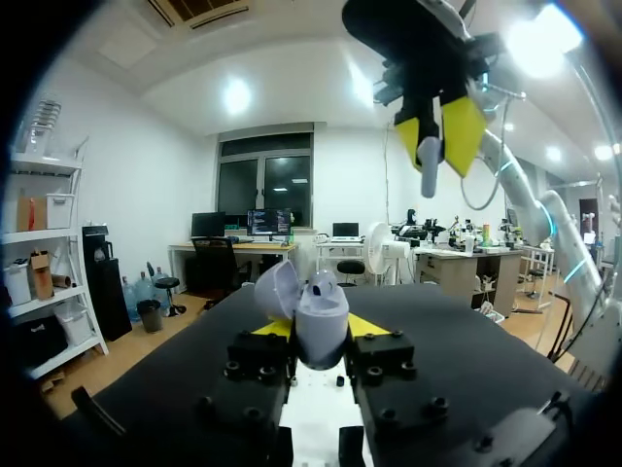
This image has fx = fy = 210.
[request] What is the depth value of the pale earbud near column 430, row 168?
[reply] Estimated at 0.09m.
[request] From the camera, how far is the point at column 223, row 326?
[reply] It's roughly 0.37m from the lens.
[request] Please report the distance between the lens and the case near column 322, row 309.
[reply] The case near column 322, row 309 sits about 0.09m away.
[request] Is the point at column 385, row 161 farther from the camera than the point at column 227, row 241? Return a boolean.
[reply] True
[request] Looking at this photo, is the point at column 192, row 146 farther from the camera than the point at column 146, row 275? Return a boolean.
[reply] True
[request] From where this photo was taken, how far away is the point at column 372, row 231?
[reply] Its depth is about 1.20m.
